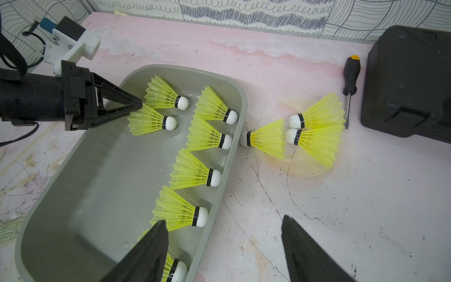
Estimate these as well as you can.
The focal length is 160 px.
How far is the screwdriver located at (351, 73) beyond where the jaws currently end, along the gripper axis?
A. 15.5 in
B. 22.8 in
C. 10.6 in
C.
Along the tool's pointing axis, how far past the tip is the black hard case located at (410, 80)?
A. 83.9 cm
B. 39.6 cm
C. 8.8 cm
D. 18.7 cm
D.
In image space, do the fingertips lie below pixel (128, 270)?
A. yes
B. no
B.
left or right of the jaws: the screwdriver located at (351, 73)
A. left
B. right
B.
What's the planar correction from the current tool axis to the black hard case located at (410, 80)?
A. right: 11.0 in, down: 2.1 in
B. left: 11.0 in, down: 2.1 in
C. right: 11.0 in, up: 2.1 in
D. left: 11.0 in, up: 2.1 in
C.
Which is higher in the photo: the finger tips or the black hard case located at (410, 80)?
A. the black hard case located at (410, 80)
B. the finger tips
A.
